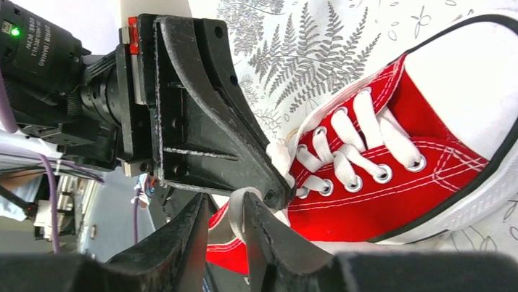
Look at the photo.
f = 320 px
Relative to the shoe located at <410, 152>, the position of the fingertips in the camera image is lower.
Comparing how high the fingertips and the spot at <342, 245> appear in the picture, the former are higher.
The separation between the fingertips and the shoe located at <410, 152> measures 9 centimeters.
